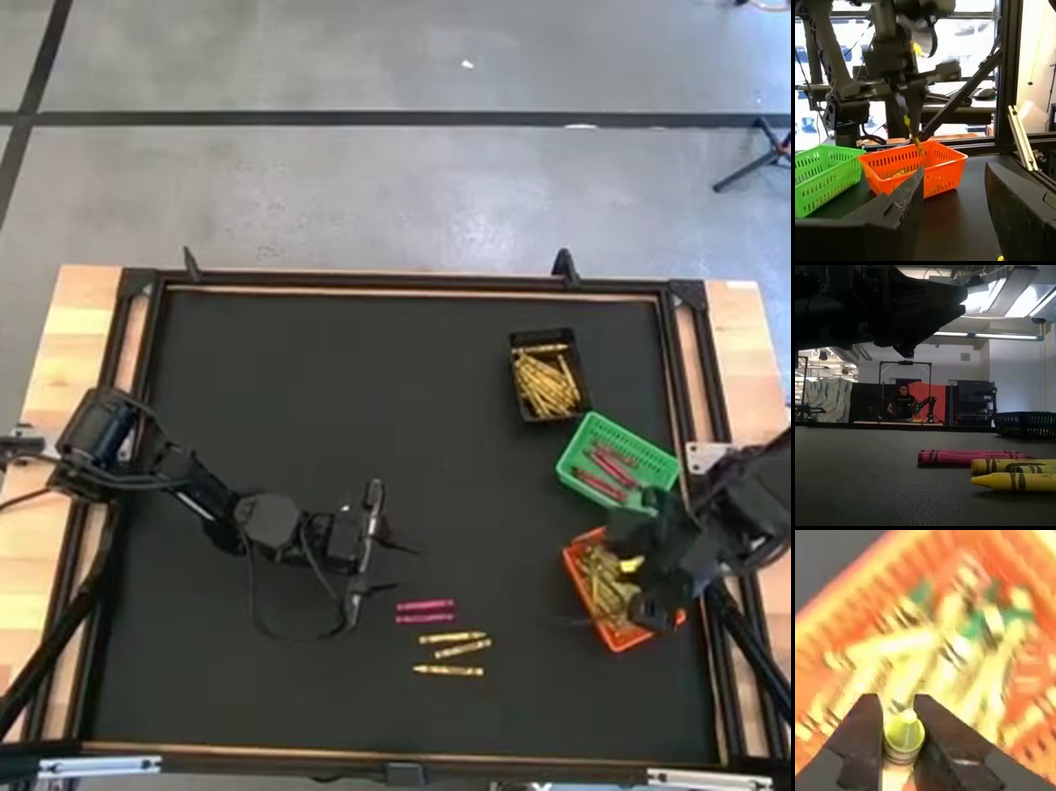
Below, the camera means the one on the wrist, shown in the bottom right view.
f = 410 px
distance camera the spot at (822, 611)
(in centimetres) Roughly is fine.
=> Estimated at 15cm.
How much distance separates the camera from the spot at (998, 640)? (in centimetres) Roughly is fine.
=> It's about 19cm away.
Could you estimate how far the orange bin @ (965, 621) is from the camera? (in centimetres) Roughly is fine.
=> Estimated at 19cm.
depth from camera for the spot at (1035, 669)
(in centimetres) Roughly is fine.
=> Looks like 19cm.
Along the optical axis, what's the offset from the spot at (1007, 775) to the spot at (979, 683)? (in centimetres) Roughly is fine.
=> Depth difference is 12cm.
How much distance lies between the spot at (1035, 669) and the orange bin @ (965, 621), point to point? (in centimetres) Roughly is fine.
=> About 4cm, straight-line.
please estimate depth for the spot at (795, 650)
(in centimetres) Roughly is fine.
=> Depth: 16cm.
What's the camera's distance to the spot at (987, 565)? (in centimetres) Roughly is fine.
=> Roughly 18cm.
